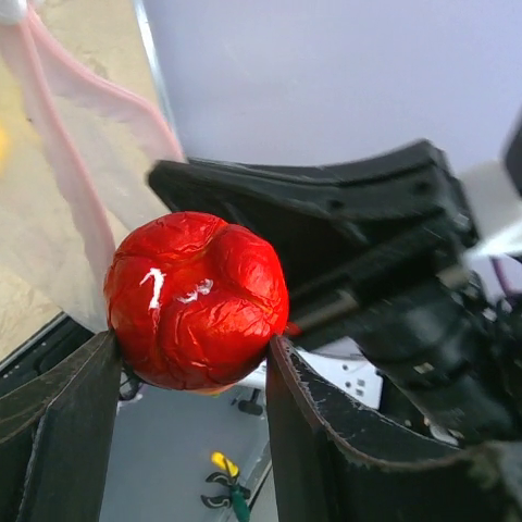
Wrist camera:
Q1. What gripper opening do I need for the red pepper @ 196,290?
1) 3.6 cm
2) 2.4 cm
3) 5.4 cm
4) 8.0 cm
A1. 3

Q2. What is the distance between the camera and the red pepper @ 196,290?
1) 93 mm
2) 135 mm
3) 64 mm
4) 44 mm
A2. 2

